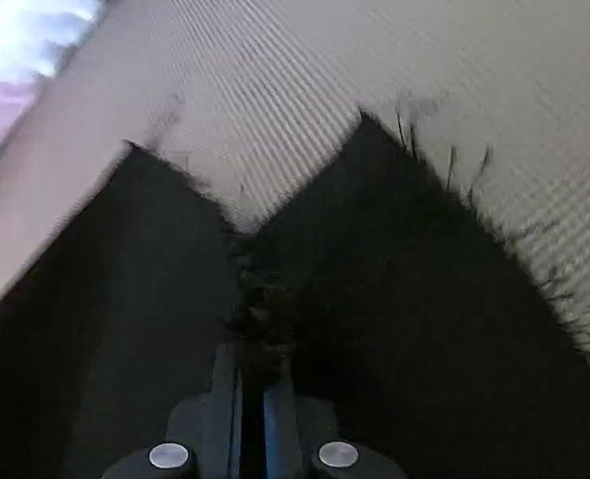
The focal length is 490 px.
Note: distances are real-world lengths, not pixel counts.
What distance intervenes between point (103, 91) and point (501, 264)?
0.28m

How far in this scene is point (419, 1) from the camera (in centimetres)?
15.8

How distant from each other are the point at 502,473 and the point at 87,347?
17.1cm

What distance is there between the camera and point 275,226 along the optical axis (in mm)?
163

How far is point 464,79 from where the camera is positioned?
0.14 metres

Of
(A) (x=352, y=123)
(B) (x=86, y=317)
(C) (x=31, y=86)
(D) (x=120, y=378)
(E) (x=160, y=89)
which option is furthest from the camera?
(C) (x=31, y=86)

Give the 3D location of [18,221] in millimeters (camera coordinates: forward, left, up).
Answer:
(324, 203, 13)

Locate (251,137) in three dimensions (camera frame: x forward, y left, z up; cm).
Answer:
(18.8, 1.7, 4.0)

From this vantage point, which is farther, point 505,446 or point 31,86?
point 31,86

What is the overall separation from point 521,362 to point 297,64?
13.8 cm

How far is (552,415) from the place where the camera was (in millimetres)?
92

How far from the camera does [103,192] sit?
0.23 meters

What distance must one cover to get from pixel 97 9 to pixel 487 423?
0.43 meters

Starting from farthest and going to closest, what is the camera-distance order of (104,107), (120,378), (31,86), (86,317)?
(31,86) > (104,107) > (86,317) > (120,378)

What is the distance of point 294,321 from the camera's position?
13.7cm

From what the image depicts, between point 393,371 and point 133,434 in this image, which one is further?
point 133,434

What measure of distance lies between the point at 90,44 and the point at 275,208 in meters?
0.30

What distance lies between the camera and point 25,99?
41.4 cm

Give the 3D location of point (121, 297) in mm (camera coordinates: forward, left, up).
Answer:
(197, 72, -24)

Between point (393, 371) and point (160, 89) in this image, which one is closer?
point (393, 371)

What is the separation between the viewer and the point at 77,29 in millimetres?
386

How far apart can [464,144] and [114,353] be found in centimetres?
15.1

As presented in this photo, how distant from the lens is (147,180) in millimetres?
216
